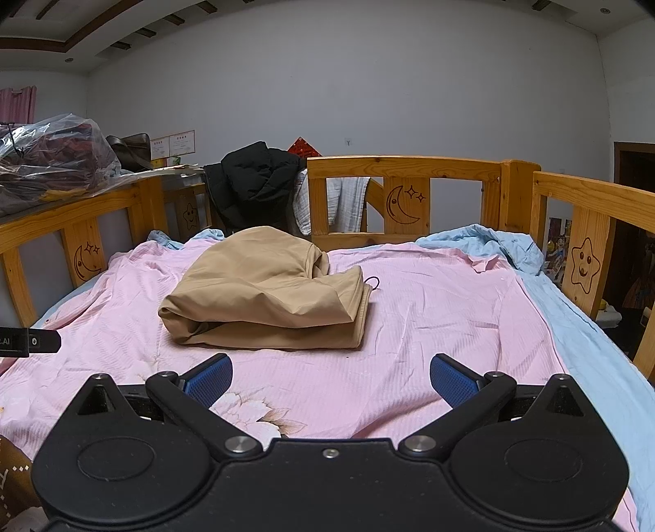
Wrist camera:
Along the viewing direction, how far away is the spot at pixel (384, 143)? (Unit: centimeters) No need to be exact. Tell me briefly.
=> It's about 218 centimeters away.
Work out how far the spot at pixel (190, 70) is from the camera's viewpoint. (Unit: centimeters) No need to be exact. Tell me briefly.
=> The camera is 205 centimeters from the spot at pixel (190, 70).
I want the one farther from the camera, the spot at pixel (168, 341) or the spot at pixel (394, 266). Tell me briefly.
=> Farther: the spot at pixel (394, 266)
Which one's further back, the spot at pixel (467, 472) or the spot at pixel (182, 251)? Tell me briefly.
=> the spot at pixel (182, 251)
How far does the spot at pixel (357, 65) lie from the point of view of this shot? (Unit: centimeters) No need to be exact. Tell me briefly.
=> Close to 197 centimeters.
How distant is the spot at pixel (182, 251) from the spot at pixel (190, 70)? (Unit: centimeters) No need to be exact. Tell me briefly.
=> It's about 242 centimeters.
Measure the straight-line distance from the spot at pixel (168, 341) to the spot at pixel (394, 266). (Unit: centimeters) No need to be exact. Tell me briefly.
=> Around 46 centimeters, point to point.
